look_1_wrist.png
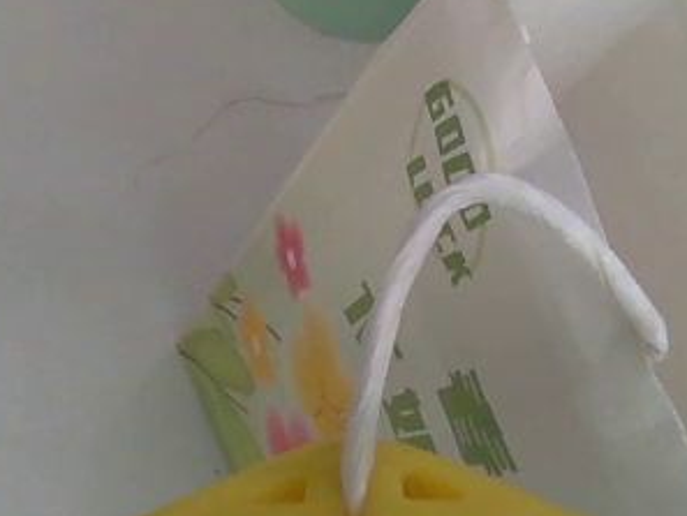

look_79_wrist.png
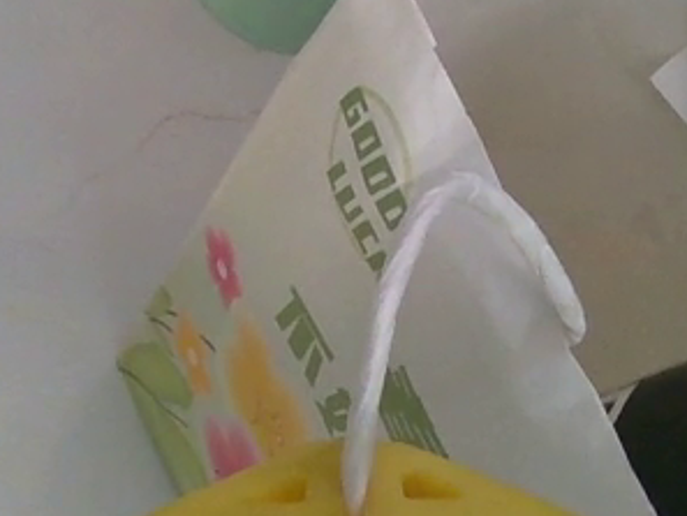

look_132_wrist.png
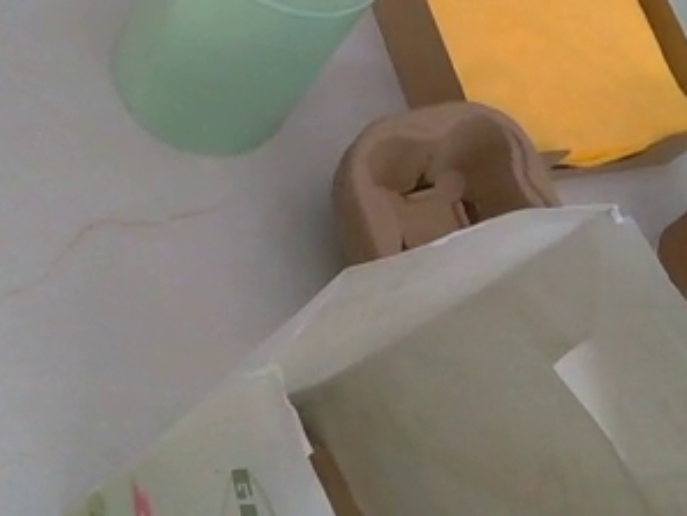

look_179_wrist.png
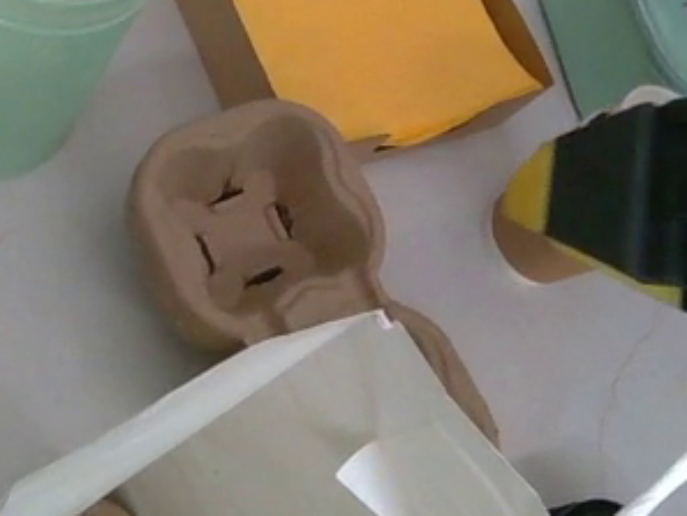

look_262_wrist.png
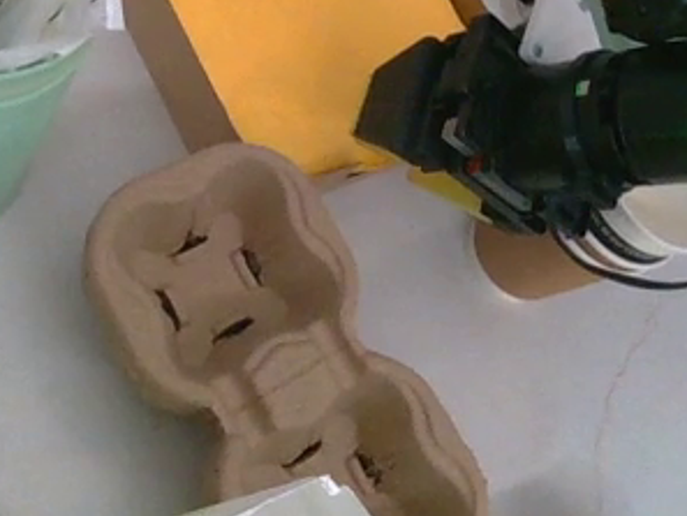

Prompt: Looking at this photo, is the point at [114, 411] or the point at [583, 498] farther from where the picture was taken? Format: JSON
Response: {"result": "point at [583, 498]"}

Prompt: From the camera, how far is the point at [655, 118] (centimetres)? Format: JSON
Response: {"result_cm": 33.5}

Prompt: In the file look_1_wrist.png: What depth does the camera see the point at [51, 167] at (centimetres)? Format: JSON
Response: {"result_cm": 38.2}

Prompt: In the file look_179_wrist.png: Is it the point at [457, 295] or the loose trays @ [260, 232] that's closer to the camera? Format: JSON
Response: {"result": "loose trays @ [260, 232]"}

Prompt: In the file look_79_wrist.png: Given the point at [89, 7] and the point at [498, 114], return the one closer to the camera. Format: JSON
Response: {"result": "point at [498, 114]"}

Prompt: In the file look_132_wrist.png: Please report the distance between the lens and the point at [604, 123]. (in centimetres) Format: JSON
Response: {"result_cm": 58.4}

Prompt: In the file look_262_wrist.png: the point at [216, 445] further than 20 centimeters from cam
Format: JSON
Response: {"result": true}

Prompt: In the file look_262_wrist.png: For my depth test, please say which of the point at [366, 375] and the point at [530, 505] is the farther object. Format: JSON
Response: {"result": "point at [530, 505]"}

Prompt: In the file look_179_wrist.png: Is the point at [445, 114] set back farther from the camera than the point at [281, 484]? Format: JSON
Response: {"result": true}

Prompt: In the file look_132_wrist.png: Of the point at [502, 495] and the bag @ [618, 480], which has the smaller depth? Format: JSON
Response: {"result": "bag @ [618, 480]"}

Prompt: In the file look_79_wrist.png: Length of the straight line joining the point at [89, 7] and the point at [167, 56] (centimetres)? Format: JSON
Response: {"result_cm": 4.5}

